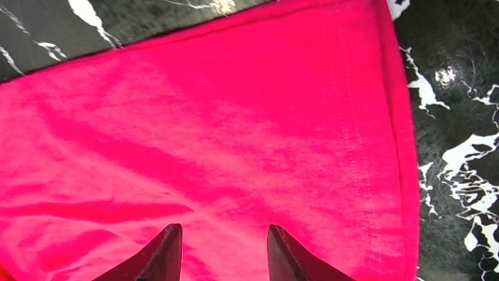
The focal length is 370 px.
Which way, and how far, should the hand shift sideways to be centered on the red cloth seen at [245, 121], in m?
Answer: right by 0.012 m
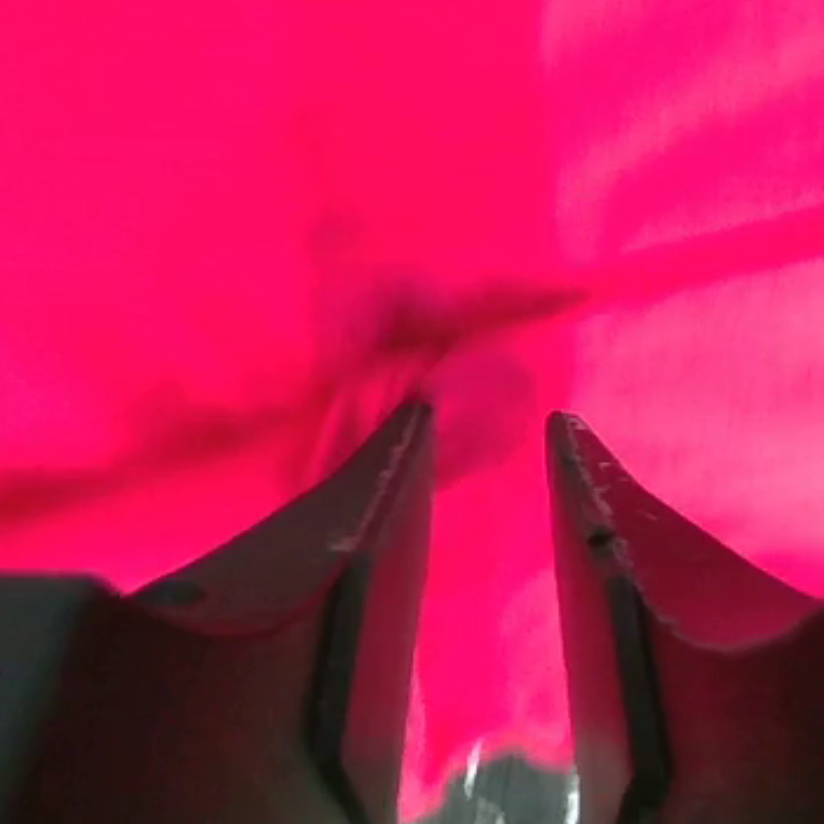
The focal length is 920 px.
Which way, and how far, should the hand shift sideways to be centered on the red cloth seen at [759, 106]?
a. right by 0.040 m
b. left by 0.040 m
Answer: a.
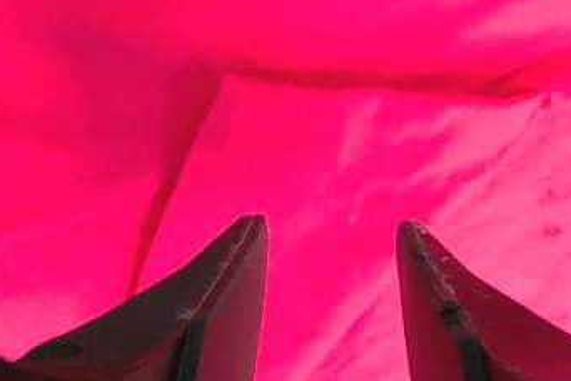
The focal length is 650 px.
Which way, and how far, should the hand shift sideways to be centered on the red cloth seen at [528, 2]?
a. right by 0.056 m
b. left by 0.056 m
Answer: a.
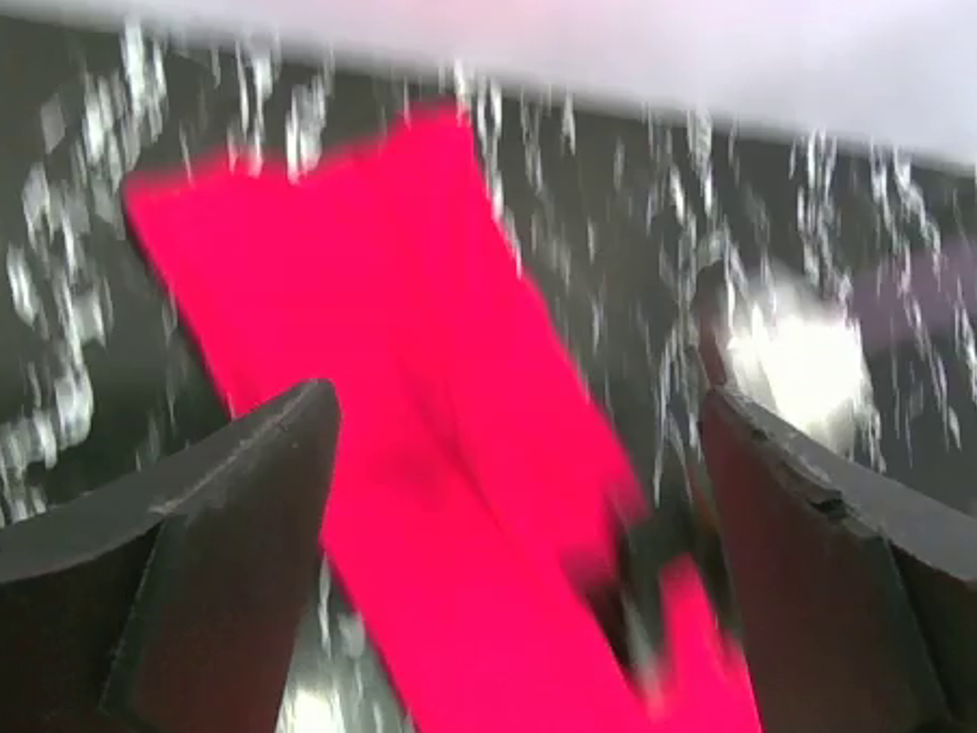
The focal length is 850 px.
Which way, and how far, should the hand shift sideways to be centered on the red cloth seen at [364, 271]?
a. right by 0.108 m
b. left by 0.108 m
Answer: b.
